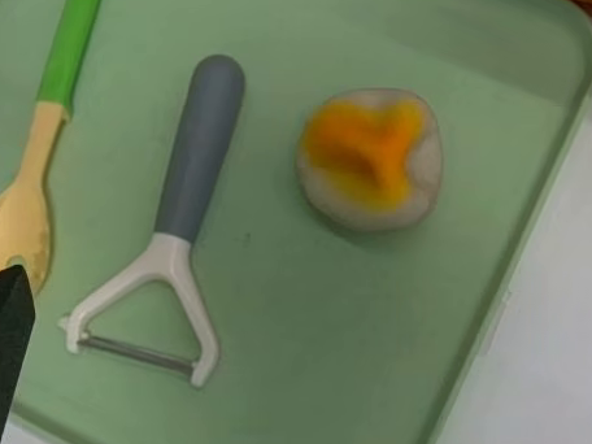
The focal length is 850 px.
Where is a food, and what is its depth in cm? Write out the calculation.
Position in the image: (371, 149)
Edges: (297, 159), (442, 159)
Span in the image = 442 - 297 = 145 px
Physical span ≈ 5.8 cm
Depth = focal length · physical span / span in the image = 850 · 5.8 / 145 = 34.0 cm
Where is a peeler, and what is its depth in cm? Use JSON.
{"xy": [216, 81], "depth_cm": 36.5}
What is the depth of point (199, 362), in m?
0.353
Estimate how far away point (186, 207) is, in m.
0.358
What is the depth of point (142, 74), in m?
0.395
